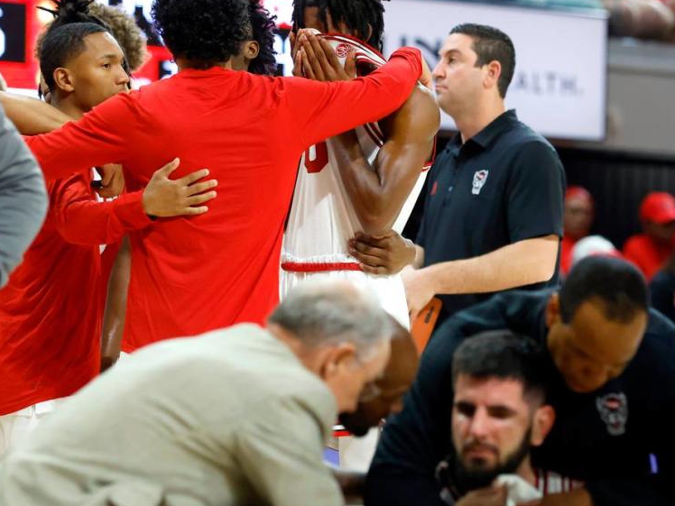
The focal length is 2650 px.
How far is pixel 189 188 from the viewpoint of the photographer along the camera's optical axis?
6.58m

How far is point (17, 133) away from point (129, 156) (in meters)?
0.97

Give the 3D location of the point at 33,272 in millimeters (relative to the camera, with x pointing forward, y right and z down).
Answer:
(7526, -863, 56)

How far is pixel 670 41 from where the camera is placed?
20871 mm

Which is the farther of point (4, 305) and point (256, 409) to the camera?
point (4, 305)

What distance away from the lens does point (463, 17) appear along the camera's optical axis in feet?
57.4

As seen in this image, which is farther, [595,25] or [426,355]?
[595,25]

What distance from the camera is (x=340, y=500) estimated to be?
17.2 feet

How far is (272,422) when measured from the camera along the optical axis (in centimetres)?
504

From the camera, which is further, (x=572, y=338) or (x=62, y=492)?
(x=572, y=338)

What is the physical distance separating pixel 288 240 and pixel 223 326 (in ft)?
2.66

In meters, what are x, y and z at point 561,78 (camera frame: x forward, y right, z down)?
(18.65, 1.58, -1.23)

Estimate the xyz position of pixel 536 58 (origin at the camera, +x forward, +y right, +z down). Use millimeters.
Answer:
(18380, 1380, -1352)

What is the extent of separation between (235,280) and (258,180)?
0.26 meters

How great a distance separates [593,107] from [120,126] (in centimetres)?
1266

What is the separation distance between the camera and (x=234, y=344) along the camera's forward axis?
525 cm

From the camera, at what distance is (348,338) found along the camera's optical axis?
17.7ft

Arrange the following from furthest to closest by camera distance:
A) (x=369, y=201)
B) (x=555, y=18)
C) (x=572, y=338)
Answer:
(x=555, y=18) → (x=369, y=201) → (x=572, y=338)

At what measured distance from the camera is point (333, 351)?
5.38 metres

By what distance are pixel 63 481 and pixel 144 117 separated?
171 cm

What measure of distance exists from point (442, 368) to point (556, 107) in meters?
12.6

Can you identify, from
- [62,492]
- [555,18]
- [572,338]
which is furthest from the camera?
[555,18]

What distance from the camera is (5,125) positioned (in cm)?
568
